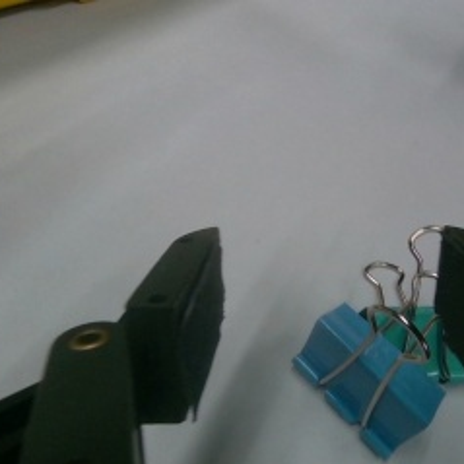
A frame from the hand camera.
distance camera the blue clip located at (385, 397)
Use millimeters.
About 124 millimeters from the camera.
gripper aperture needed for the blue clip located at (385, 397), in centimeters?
It measures about 4.1 centimeters.
